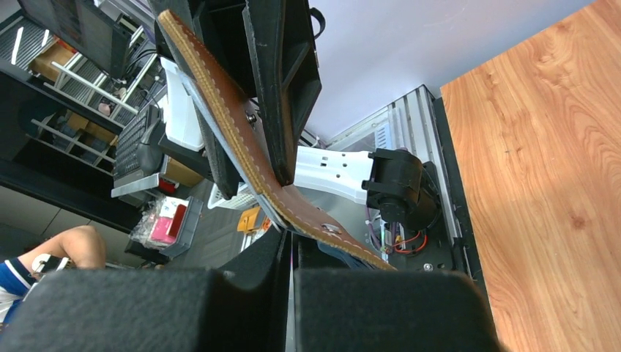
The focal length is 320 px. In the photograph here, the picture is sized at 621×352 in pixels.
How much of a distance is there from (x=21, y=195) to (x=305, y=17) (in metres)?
4.413

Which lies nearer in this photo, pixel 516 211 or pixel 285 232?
pixel 285 232

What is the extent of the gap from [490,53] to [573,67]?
0.552 feet

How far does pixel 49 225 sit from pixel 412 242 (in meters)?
4.368

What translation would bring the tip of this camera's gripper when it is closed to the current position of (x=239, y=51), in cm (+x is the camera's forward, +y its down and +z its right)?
(1.1, -8.2, -2.9)

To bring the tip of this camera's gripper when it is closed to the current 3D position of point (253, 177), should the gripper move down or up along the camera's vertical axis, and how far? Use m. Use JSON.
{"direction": "up", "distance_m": 0.019}

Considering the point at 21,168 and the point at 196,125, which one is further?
the point at 21,168

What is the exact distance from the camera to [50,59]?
3558mm

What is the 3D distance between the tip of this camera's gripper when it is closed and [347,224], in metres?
0.496

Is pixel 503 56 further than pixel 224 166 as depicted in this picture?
Yes

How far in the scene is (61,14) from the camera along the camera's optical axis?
0.527 m

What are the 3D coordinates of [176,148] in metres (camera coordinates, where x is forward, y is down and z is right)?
(0.440, -0.036, -0.183)

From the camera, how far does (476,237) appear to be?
43.4cm

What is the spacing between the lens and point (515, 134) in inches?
18.45

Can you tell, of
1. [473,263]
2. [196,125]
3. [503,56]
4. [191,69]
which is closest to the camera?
[191,69]

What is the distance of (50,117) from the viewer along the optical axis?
3.910 metres

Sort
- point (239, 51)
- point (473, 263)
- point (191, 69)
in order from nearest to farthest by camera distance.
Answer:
point (191, 69) < point (239, 51) < point (473, 263)

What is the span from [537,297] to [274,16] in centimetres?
41.0

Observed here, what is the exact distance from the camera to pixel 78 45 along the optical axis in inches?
25.52

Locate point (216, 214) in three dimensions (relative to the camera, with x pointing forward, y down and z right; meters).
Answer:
(3.305, 0.421, -0.957)

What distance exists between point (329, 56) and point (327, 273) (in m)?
0.657

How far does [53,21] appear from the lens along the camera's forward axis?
23.18 inches

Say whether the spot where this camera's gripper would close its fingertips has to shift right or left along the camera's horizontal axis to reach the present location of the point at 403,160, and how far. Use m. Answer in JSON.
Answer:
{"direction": "right", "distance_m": 0.134}

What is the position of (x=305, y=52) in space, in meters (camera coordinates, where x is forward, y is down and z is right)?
(0.157, -0.061, -0.001)

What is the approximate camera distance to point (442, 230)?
46.9 centimetres

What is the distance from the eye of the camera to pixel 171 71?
1.044 feet

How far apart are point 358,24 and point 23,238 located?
14.629ft
